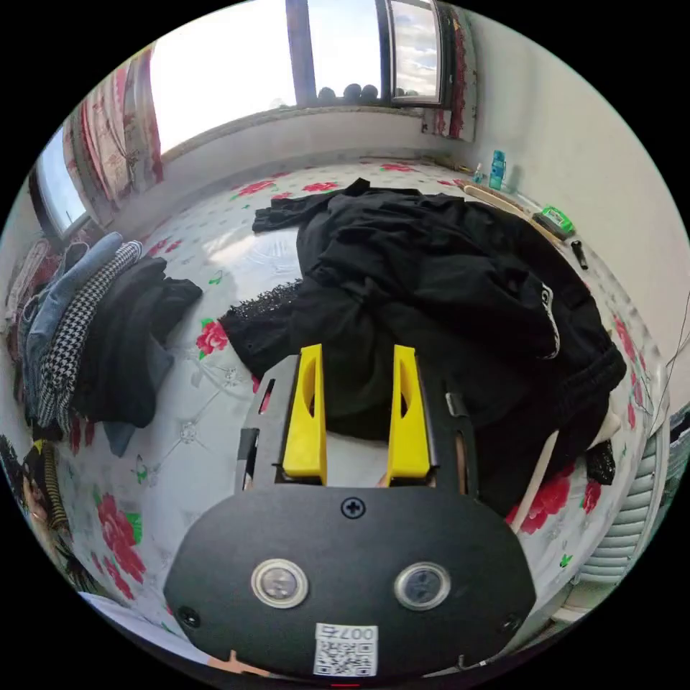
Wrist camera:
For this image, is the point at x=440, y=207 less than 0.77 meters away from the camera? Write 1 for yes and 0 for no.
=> 1
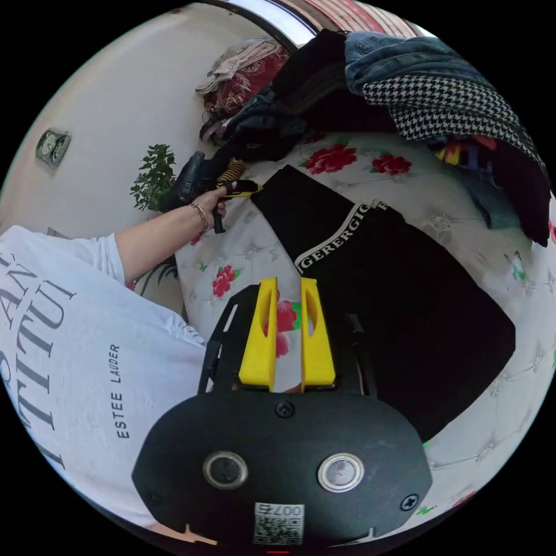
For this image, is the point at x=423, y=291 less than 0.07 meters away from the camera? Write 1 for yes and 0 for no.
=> 0
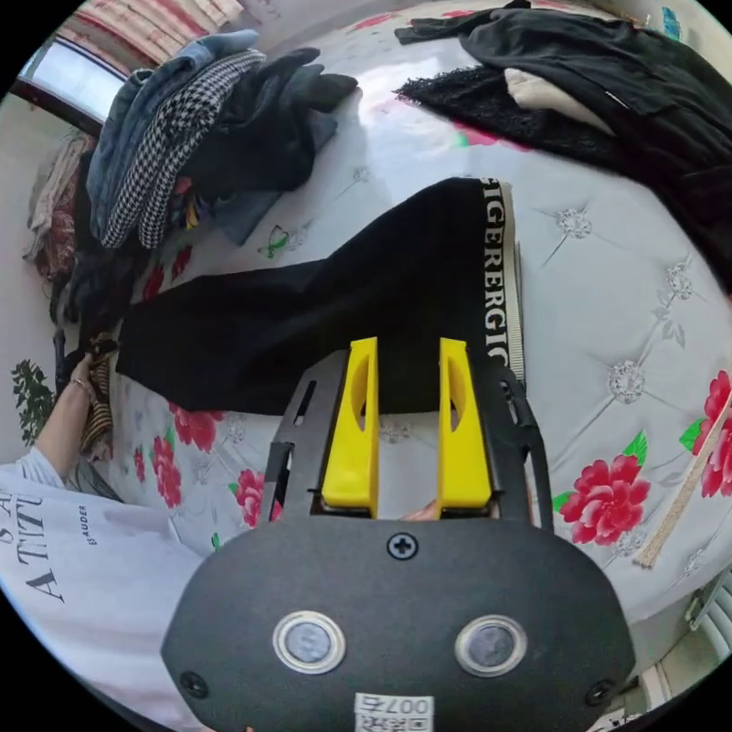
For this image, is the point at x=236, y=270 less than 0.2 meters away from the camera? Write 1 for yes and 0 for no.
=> 0
